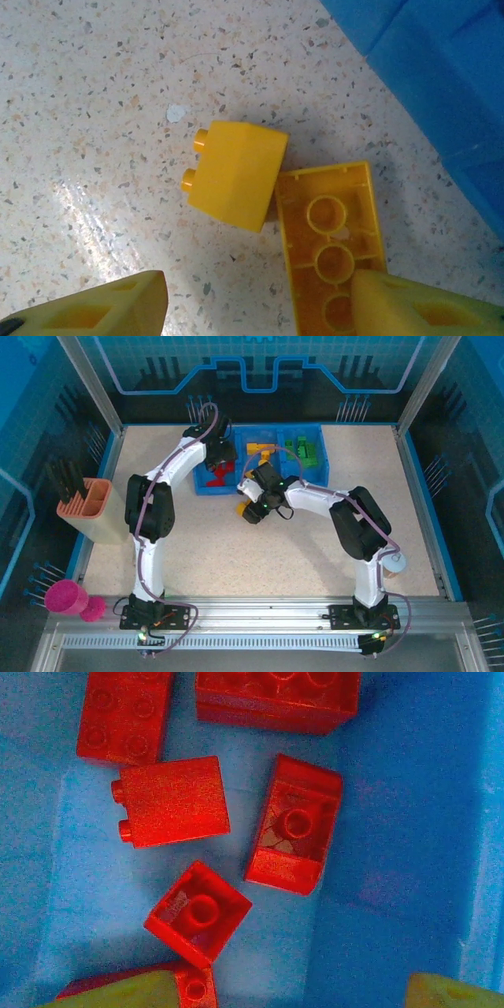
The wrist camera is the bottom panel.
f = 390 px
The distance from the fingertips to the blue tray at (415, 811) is 68 mm.
